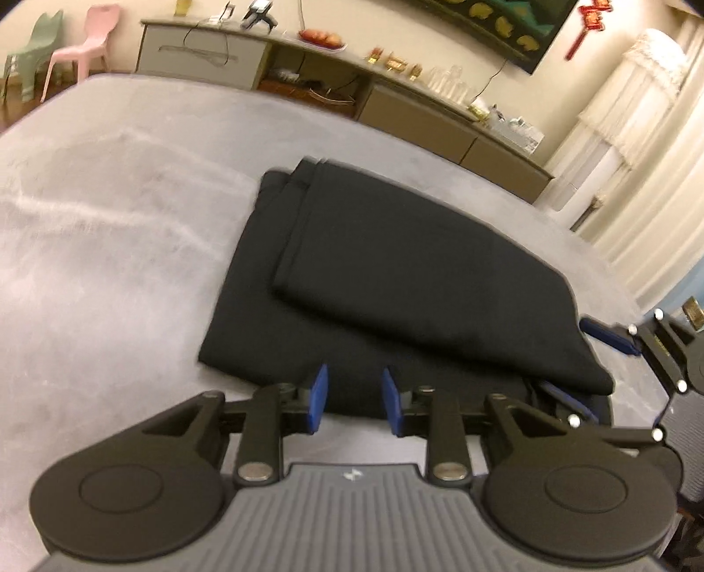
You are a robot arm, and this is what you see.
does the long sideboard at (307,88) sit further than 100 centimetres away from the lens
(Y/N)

Y

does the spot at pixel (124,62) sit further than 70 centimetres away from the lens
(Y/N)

Y

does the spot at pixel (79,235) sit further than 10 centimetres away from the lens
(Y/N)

Y

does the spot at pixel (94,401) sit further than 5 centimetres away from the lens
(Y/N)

Y

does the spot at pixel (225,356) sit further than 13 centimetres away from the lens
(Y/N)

Y

